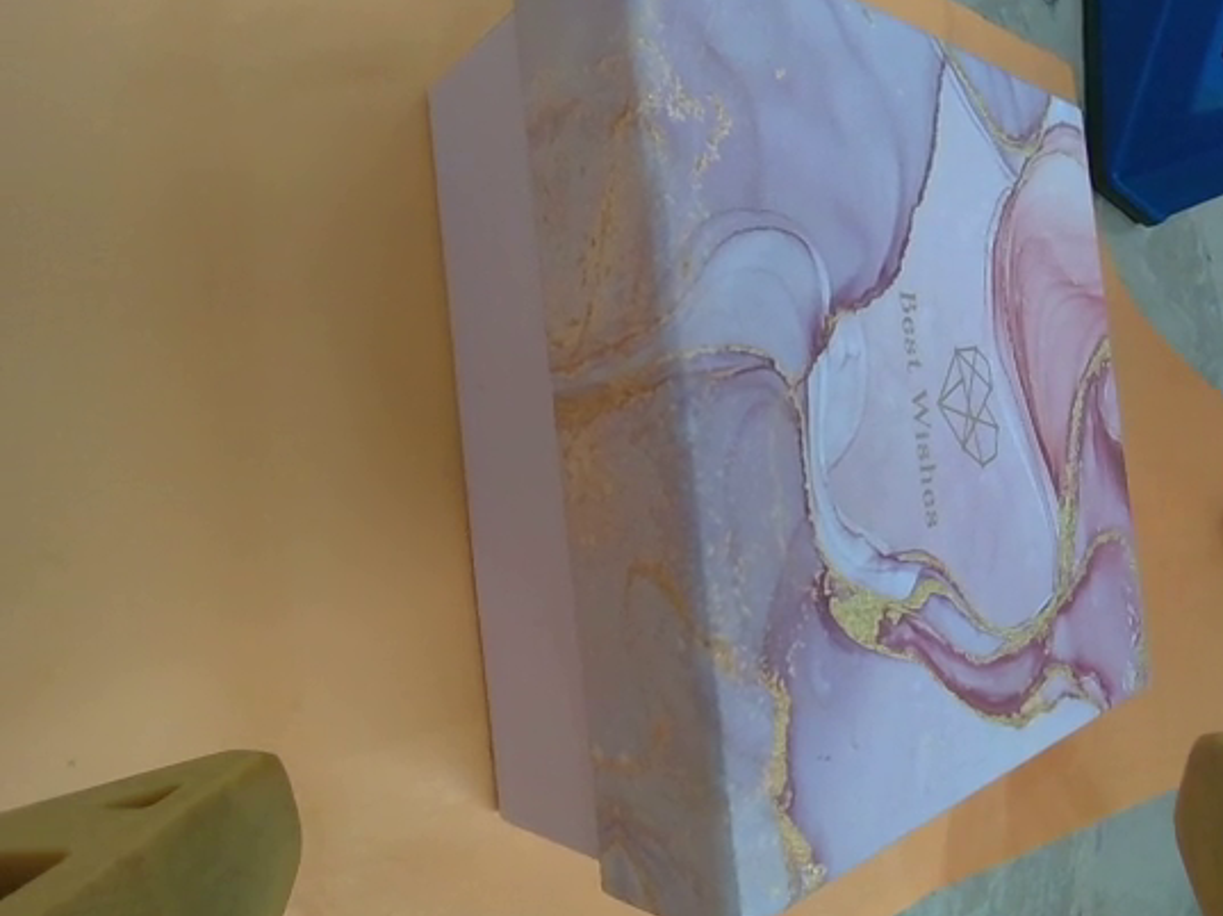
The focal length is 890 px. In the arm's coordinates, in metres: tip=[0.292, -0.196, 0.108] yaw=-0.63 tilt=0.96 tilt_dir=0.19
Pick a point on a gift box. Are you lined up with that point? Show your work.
Gift box: pixel (798, 440)
Going straight down, the gripper lands at: (370, 713)
Gap right in the picture: about 0.036 m
Gap up in the picture: about 0.046 m
Picture right, in the arm's axes = (cos(yaw), sin(yaw)) = (cos(-0.63), sin(-0.63)) = (0.808, -0.589)
Picture up, in the arm's axes = (-sin(yaw), cos(yaw)) = (0.589, 0.808)
Move = gap right * picture right + gap up * picture up = 0.036 * (0.808, -0.589) + 0.046 * (0.589, 0.808) = (0.056, 0.016) m
Goal = tip + move = (0.292, -0.196) + (0.056, 0.016) = (0.348, -0.180) m
Length of the move = sqrt(0.056^2 + 0.016^2) = 0.058 m
Lined up (within 0.02 m)? 0.058 >= 0.02, so no
